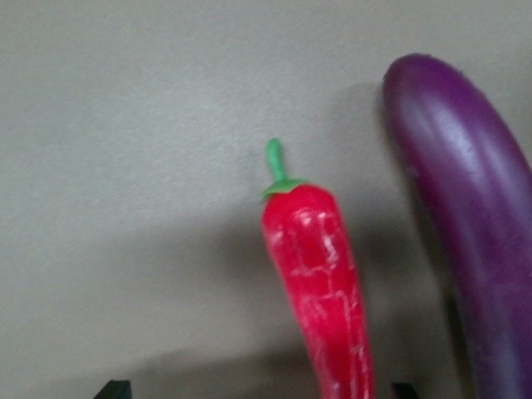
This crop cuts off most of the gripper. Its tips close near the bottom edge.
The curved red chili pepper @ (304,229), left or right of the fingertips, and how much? Right by 0.016 meters
